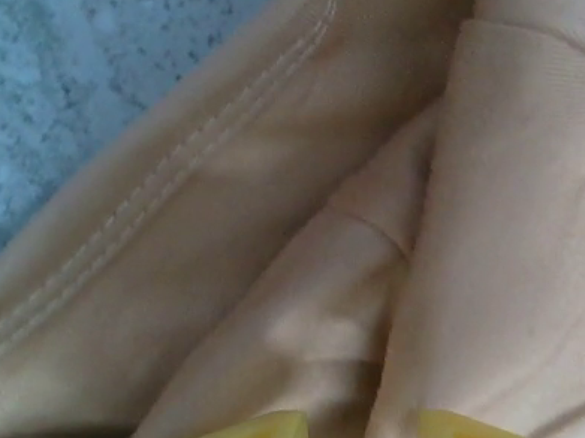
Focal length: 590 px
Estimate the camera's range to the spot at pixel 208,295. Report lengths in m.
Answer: About 0.091 m
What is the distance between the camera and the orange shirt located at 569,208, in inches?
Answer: About 3.6 in
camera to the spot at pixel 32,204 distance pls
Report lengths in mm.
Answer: About 84 mm
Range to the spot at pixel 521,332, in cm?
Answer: About 9.8 cm
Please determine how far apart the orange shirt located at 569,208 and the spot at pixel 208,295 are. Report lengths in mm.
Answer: About 59 mm
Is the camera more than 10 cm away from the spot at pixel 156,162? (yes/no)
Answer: No
